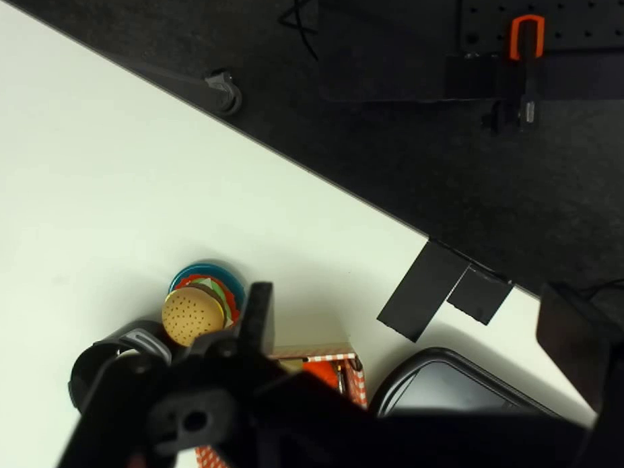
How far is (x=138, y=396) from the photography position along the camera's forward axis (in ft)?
0.321

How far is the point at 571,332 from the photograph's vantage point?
14.0 cm

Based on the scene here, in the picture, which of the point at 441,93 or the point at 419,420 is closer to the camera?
the point at 419,420

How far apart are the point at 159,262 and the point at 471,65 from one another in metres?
0.410

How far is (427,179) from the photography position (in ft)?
4.331

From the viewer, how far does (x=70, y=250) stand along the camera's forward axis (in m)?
0.614

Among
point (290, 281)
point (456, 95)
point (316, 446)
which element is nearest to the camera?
point (316, 446)

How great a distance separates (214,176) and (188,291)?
5.25 inches

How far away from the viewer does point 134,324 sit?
58.6cm

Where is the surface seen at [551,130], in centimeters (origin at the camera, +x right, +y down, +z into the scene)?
(59.8, -25.7, 123.9)

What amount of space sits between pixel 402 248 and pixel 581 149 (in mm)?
929

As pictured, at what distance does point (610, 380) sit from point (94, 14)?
1.596 m

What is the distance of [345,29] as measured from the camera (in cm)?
50.9

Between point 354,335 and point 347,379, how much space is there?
5.3 cm

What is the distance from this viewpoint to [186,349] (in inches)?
22.23

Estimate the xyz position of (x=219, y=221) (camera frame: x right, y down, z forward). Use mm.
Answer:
(-108, -14, 571)

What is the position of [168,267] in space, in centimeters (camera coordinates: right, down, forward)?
(-17.3, 4.1, 59.3)

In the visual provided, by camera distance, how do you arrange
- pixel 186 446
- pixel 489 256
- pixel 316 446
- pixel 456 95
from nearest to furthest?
pixel 316 446 → pixel 186 446 → pixel 456 95 → pixel 489 256

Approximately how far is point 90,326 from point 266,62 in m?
0.928

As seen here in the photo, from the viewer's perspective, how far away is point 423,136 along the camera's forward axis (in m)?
1.300

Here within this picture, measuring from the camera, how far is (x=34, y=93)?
1.917 feet

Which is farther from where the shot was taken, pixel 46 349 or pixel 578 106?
pixel 578 106

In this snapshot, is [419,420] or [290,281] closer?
[419,420]
